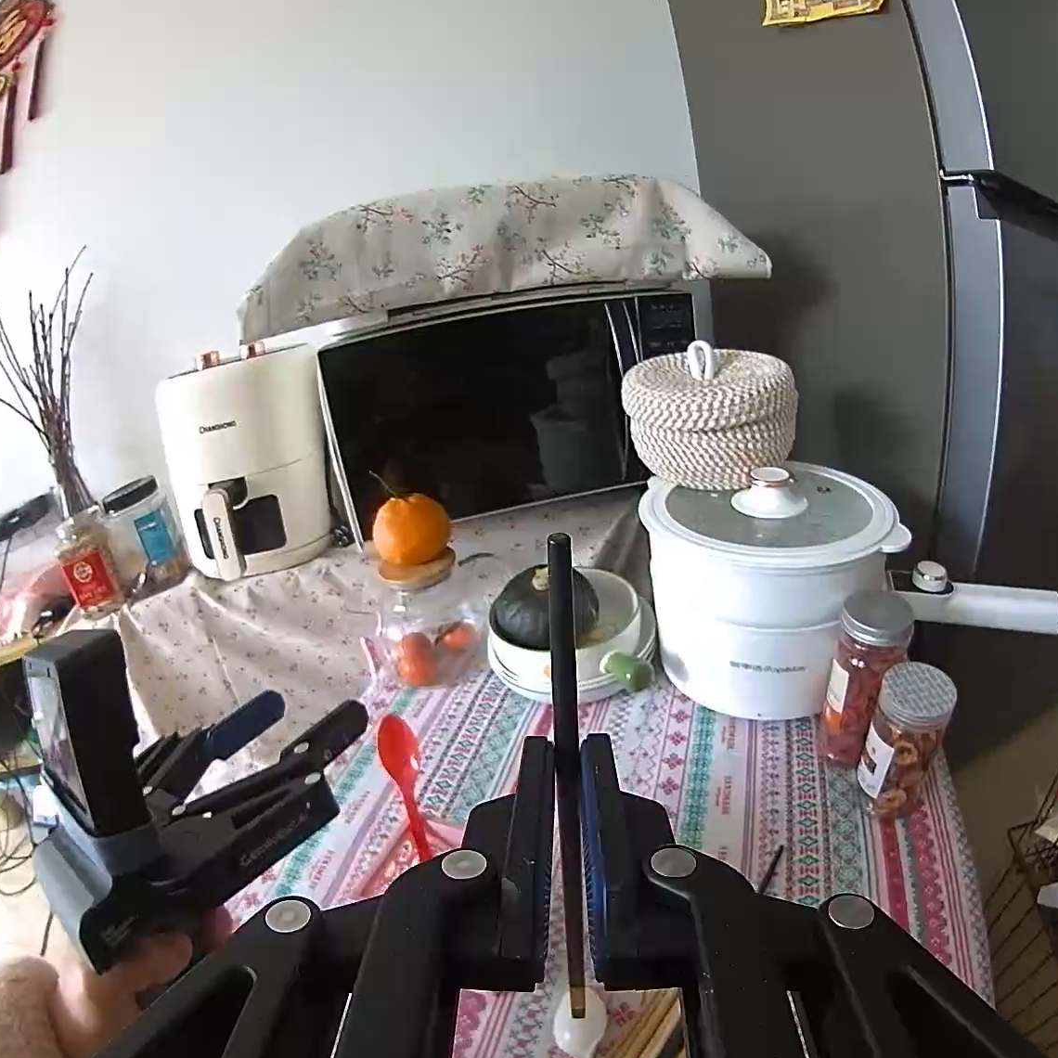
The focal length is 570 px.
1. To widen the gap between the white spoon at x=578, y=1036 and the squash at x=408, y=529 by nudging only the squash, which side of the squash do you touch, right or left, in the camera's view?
right
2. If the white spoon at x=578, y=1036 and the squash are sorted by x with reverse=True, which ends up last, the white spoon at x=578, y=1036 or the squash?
the squash
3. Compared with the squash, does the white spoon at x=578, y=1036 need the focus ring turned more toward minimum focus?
yes
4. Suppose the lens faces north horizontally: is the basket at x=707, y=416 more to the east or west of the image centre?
east
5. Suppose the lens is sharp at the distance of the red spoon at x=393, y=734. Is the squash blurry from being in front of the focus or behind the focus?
behind the focus
